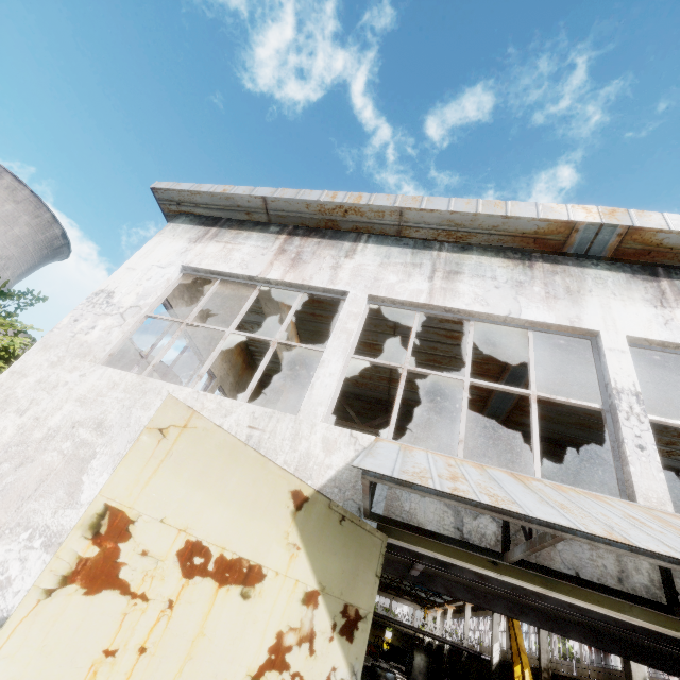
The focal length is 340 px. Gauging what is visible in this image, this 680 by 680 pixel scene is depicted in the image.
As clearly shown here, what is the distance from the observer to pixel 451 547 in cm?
362

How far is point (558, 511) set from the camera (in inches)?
102

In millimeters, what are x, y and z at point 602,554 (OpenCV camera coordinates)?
(2709, 2205, 3502)

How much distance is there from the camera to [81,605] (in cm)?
177

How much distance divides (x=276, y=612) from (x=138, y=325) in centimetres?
559

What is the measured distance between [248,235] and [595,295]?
6962 mm

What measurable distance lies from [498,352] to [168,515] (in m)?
9.00

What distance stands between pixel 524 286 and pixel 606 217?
2.01 meters

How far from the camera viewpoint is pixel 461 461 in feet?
12.9

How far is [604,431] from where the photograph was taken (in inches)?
411

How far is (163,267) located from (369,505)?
640cm

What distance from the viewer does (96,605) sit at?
1.81 metres

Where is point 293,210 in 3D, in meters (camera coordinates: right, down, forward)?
(-1.05, -2.92, 7.70)

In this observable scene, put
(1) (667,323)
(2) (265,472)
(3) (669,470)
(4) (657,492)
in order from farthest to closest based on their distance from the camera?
(3) (669,470) → (1) (667,323) → (4) (657,492) → (2) (265,472)

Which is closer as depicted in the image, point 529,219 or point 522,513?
point 522,513

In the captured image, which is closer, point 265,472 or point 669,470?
point 265,472

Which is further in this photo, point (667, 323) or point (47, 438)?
point (667, 323)

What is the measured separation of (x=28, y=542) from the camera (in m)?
3.94

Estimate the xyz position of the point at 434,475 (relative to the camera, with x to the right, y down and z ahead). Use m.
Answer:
(0.80, 1.15, 2.89)

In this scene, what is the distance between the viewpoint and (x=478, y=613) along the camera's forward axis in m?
39.6

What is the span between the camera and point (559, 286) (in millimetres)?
6039

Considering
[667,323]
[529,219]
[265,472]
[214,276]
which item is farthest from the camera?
[214,276]

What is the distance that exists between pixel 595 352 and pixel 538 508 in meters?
3.83
